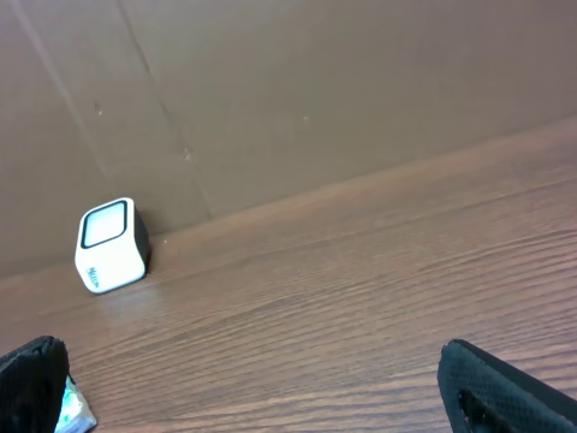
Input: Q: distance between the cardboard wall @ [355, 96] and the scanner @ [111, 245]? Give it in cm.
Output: Roughly 39.9 centimetres.
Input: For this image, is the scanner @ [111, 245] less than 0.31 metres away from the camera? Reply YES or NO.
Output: NO.
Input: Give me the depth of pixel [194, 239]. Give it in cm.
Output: Roughly 59.9 centimetres.
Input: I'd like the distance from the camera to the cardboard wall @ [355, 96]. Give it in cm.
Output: Roughly 56.5 centimetres.
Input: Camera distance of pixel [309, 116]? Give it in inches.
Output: Roughly 22.7 inches.
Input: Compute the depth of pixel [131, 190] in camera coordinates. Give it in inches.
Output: Roughly 24.9 inches.
